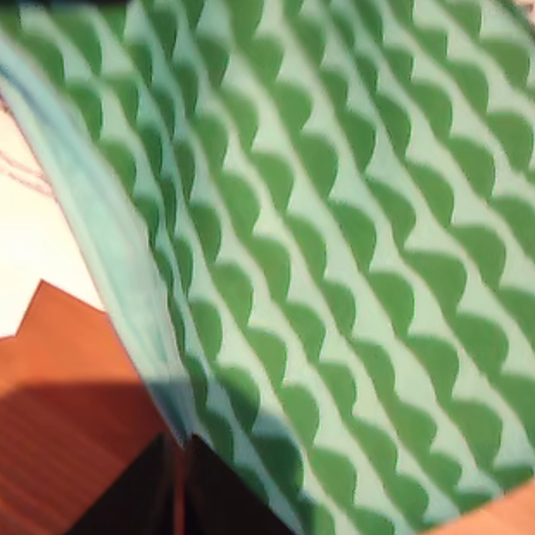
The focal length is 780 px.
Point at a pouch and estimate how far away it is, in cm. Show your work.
Location: (344, 171)
Edge pixels: (118, 332), (523, 12)
Size in pixels = √((523 − 118)² + (332 − 12)²) = 516 px
True size ≈ 17.9 cm
Depth = focal length × true size ÷ size in pixels = 780 × 17.9 ÷ 516 = 27.1 cm
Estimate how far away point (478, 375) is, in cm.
23.7
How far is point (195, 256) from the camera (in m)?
0.246
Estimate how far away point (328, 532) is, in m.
0.228
